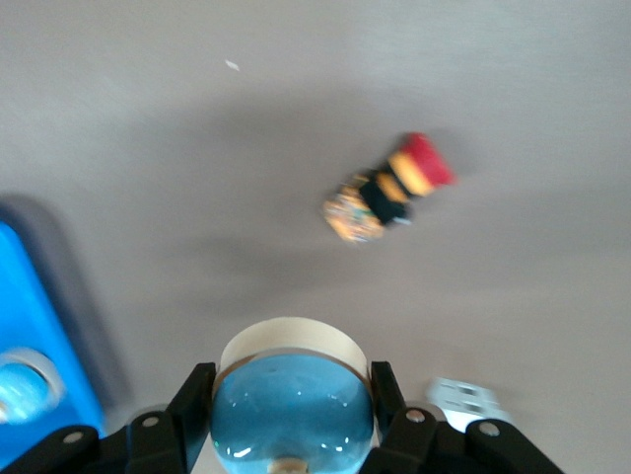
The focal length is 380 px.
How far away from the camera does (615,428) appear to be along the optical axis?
12.40 inches

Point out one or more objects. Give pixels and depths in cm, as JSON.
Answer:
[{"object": "blue bell", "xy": [292, 408], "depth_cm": 11.3}, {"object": "red-capped pushbutton", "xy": [387, 189], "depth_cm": 23.4}]

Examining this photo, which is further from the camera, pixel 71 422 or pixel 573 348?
pixel 71 422

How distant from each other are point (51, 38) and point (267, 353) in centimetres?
26.0

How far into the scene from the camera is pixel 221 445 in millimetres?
119

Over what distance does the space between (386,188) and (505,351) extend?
0.563 feet

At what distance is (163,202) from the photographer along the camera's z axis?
0.282 metres

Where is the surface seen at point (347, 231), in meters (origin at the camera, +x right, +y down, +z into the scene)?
(0.019, -0.005, 0.247)

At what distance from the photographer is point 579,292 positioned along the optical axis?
0.896 ft

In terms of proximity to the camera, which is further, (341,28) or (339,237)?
(339,237)

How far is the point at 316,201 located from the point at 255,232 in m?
0.052

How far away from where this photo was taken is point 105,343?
340 mm

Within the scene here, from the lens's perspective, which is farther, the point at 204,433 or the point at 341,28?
the point at 341,28

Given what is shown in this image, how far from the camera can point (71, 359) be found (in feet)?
1.051

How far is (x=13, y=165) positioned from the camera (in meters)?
0.283

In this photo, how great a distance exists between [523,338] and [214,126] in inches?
10.88

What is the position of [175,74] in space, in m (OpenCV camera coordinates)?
(-0.092, -0.106, 0.246)

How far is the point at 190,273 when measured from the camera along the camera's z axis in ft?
0.993
